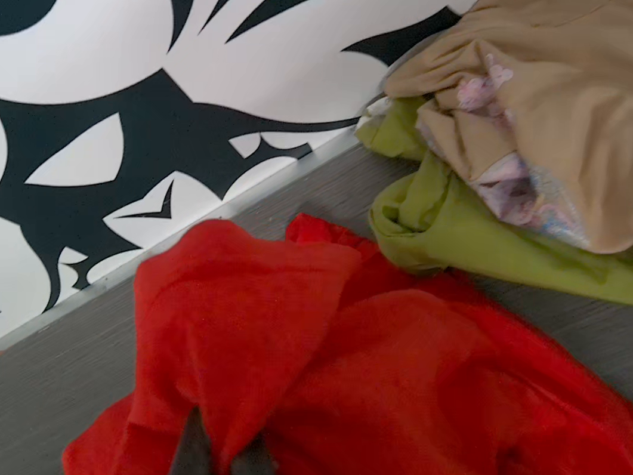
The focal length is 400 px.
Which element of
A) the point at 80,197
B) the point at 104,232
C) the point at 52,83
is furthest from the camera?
the point at 104,232

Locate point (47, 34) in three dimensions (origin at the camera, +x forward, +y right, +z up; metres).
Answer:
(0.235, -0.188, 0.133)

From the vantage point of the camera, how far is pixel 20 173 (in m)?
0.319

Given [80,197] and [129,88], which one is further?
[80,197]

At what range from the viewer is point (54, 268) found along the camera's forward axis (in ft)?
1.476

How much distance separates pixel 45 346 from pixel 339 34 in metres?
0.496

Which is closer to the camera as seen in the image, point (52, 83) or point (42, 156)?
point (52, 83)

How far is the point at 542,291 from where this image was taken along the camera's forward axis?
34.9cm

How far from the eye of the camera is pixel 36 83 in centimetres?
25.9

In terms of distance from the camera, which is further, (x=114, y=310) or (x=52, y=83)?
(x=114, y=310)

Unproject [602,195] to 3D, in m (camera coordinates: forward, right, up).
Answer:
(0.271, 0.155, 0.025)

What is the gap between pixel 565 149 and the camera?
0.913 feet

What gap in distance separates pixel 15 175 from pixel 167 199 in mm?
157

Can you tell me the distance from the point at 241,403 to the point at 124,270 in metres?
0.472

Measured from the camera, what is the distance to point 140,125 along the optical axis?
33.3cm

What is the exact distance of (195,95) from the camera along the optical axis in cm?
33.4

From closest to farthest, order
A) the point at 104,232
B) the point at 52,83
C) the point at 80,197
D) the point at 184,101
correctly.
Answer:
the point at 52,83 → the point at 184,101 → the point at 80,197 → the point at 104,232

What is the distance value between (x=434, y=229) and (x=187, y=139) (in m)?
0.231

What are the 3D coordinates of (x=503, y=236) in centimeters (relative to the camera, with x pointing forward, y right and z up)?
(29.6, 11.5, 0.3)

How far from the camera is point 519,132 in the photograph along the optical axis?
29.1cm

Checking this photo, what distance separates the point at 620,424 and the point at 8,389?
611 mm

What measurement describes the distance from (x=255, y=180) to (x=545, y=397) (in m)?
0.306

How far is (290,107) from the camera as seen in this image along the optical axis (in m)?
0.394
